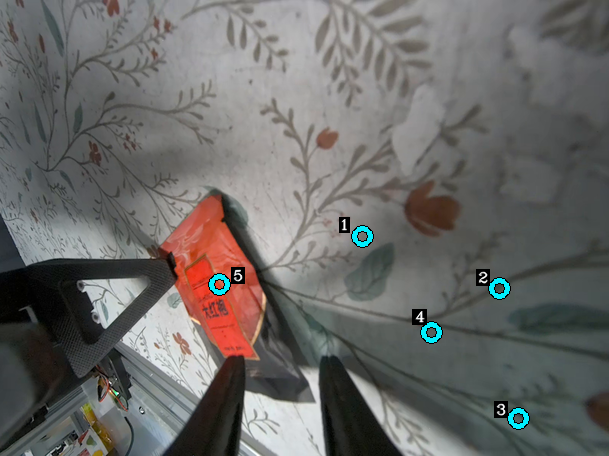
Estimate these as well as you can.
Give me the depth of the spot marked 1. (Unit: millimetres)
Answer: 80 millimetres from the camera.
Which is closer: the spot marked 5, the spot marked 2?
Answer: Should be the spot marked 2.
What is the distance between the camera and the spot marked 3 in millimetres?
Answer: I'd say 76 millimetres.
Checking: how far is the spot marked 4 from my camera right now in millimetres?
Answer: Close to 80 millimetres.
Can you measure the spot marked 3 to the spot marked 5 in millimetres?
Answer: Around 106 millimetres, point to point.
